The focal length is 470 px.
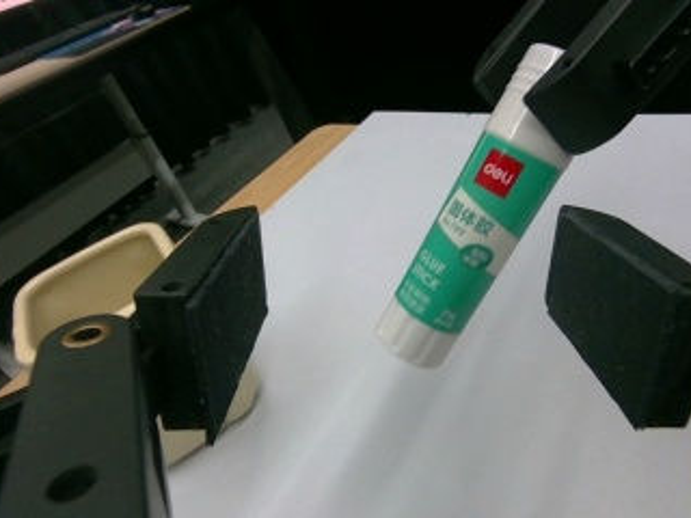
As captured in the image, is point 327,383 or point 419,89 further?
point 419,89

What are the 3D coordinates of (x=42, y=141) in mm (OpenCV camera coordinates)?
(-1128, -439, 1809)

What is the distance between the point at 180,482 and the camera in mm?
267

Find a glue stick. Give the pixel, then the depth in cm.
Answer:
[467,223], 12.9 cm

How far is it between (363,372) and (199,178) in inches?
82.03

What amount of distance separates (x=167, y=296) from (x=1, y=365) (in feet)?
5.783

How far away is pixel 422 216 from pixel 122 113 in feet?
5.034

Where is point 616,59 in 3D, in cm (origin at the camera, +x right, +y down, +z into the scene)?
(6.1, -4.5, 10.2)

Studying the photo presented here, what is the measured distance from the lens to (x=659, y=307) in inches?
2.82

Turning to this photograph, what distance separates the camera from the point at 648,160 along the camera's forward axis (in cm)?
35.3

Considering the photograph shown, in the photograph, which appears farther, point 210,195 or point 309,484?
point 210,195

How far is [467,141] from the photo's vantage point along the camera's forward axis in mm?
461

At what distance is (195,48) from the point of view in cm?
224.5

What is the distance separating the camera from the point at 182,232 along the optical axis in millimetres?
1849

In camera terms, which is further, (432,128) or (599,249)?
(432,128)

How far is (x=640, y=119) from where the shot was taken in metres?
0.397

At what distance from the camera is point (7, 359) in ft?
4.819

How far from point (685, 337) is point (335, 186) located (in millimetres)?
413
